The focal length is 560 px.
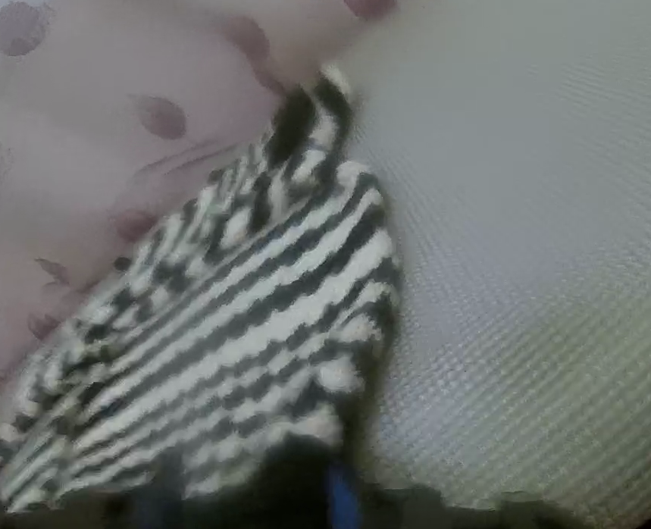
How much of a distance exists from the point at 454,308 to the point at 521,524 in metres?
0.087

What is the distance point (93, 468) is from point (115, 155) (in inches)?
21.33

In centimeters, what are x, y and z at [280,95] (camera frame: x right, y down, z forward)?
(-5.3, -21.2, 68.4)

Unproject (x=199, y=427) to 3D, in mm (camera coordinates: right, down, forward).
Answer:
(-48, 62, 204)

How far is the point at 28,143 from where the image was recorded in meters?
0.665

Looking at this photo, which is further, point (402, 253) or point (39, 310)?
point (39, 310)

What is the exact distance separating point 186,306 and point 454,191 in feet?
0.626

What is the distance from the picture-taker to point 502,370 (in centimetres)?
13.1

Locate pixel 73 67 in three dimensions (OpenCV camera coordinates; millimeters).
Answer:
(-313, -262, 643)

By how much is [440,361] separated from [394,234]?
0.081 m

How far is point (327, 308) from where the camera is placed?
0.202 metres

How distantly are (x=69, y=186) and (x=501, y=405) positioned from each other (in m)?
0.708

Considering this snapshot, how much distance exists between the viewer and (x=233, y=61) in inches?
25.96

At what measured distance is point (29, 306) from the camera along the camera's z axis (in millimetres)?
808

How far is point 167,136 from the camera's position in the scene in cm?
70.3

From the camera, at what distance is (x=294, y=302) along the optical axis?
0.226 meters

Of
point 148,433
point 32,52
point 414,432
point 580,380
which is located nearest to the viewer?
point 580,380

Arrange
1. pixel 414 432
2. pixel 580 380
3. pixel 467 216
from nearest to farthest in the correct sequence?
pixel 580 380 < pixel 414 432 < pixel 467 216

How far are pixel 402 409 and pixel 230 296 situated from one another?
160 mm

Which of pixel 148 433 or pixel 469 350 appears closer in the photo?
pixel 469 350

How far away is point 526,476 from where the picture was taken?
0.357 ft

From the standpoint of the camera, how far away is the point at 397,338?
0.167 m

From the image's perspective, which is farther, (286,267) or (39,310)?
(39,310)
